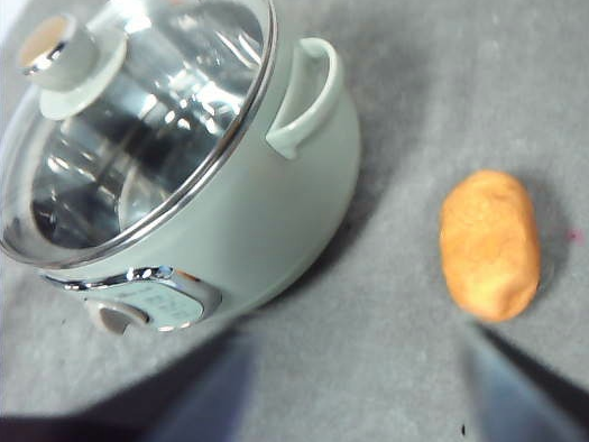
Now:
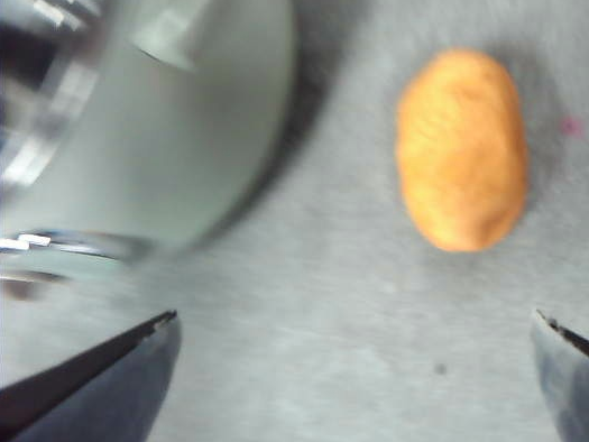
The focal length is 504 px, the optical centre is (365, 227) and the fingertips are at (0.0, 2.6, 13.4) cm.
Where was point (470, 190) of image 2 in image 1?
[497, 264]
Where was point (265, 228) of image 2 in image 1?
[316, 302]
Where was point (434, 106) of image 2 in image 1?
[471, 202]
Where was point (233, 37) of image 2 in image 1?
[322, 144]
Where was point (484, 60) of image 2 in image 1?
[508, 177]
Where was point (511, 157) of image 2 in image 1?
[528, 244]
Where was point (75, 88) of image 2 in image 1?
[207, 169]
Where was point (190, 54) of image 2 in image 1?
[294, 147]
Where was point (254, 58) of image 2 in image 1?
[333, 163]
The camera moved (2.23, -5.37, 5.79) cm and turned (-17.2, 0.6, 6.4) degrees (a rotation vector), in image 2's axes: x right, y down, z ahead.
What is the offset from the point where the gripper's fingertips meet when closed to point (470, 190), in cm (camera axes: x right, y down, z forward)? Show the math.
In image 1: (497, 264)
Lens distortion: small
Corrected for the turn = (497, 264) rotated by (17.2, -0.6, -6.4) degrees = (490, 96)
Disparity in y = 96 - 190 = -94 px
Pixels from centre = 96 - 227 = -131 px
Depth = (focal length * move down - pixels from centre * move ahead) / disparity = (504 * (-5.37) - (-131) * 5.79) / (-94) = (-2706.48 - (-758.49)) / (-94) = -1947.99 / (-94) = 20.7 cm
Right of the camera = (x - centre x) * depth / focal length = (470 - 365) * 20.7 / 504 = 4.3 cm
Down from the camera = (y - centre y) * depth / focal length = (190 - 227) * 20.7 / 504 = -1.5 cm
From the fingertips = (right, down, depth) - fingertips = (4.3, -1.5, 20.7) - (0.0, 2.6, 13.4) = (4.3, -4.1, 7.3) cm
Between the fingers? no
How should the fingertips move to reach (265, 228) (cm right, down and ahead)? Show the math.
In image 1: (316, 302)
Lens distortion: small
Corrected for the turn = (316, 302) rotated by (17.2, -0.6, -6.4) degrees = (311, 155)
Disparity in y = 155 - 228 = -73 px
Pixels from centre = 155 - 227 = -72 px
Depth = (focal length * move down - pixels from centre * move ahead) / disparity = (504 * (-5.37) - (-72) * 5.79) / (-73) = (-2706.48 - (-416.88)) / (-73) = -2289.6 / (-73) = 31.4 cm
Right of the camera = (x - centre x) * depth / focal length = (265 - 365) * 31.4 / 504 = -6.2 cm
Down from the camera = (y - centre y) * depth / focal length = (228 - 227) * 31.4 / 504 = 0.1 cm
From the fingertips = (right, down, depth) - fingertips = (-6.2, 0.1, 31.4) - (0.0, 2.6, 13.4) = (-6.2, -2.5, 18.0) cm
Between the fingers? no
